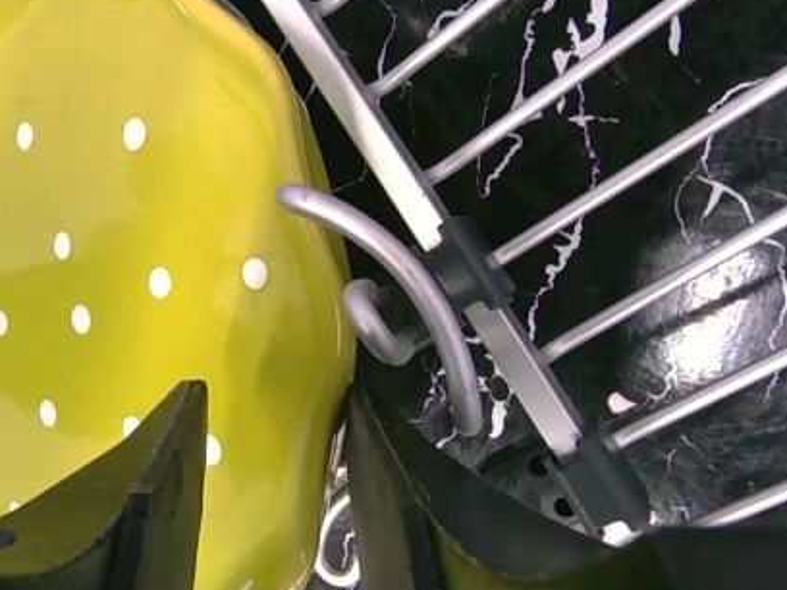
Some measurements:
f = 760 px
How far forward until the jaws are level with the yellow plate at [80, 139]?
The yellow plate at [80, 139] is 7.8 cm ahead.
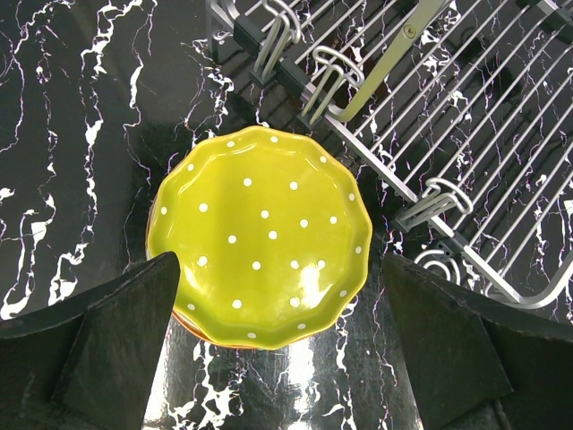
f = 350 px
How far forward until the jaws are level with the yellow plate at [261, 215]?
The yellow plate at [261, 215] is 12.8 cm ahead.
